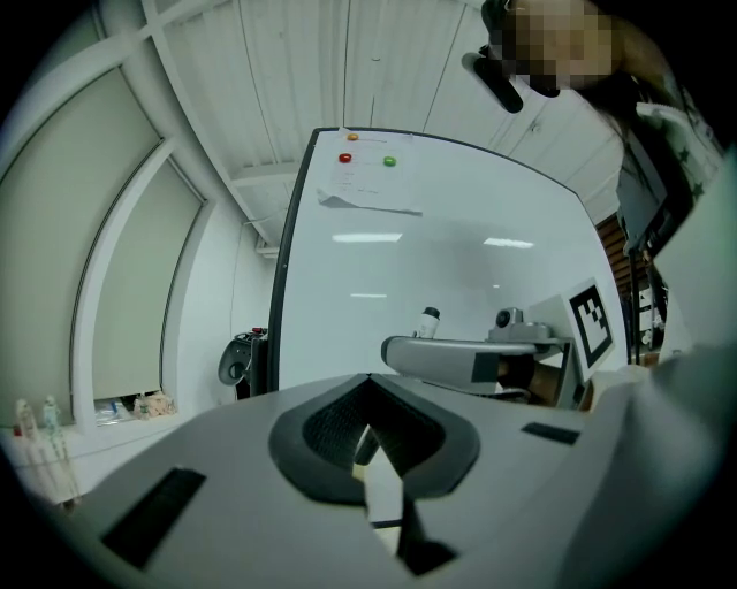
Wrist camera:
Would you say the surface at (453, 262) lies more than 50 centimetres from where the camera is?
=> nope
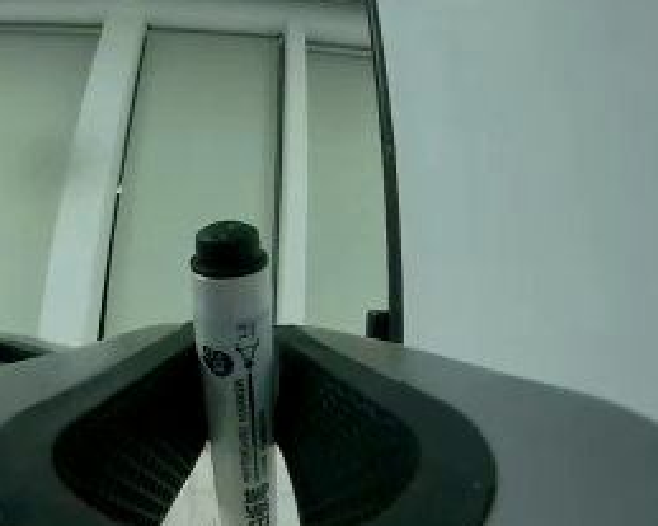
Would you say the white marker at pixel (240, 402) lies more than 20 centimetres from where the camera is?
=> nope
